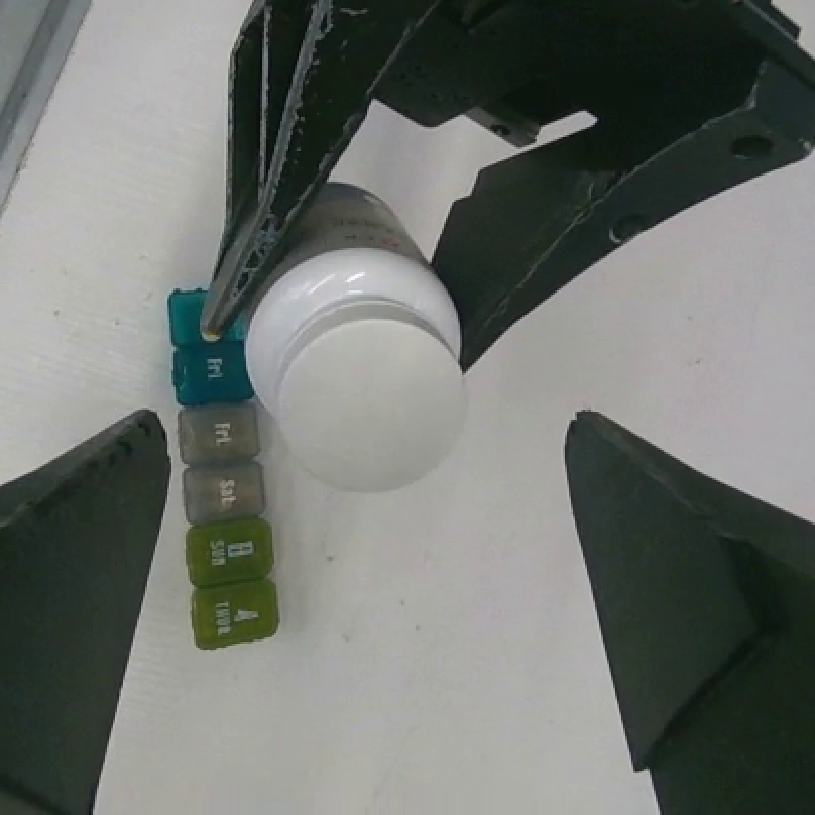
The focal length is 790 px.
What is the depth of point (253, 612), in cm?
37.7
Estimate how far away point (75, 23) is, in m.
0.404
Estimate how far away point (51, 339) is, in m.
0.385
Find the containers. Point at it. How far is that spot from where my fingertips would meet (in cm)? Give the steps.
Where the fingertips would meet: at (368, 429), depth ≈ 14.9 cm
Containers: at (218, 491), depth ≈ 38.0 cm
Ahead = object depth − fingertip depth = 38.0 − 14.9 = 23.1 cm
Right of the fingertips ≈ -7.5 cm
Down from the fingertips ≈ 5.7 cm
Straight-line distance = √(ahead² + right² + down²) = √(23.1² + (-7.5)² + 5.7²) = 24.9 cm
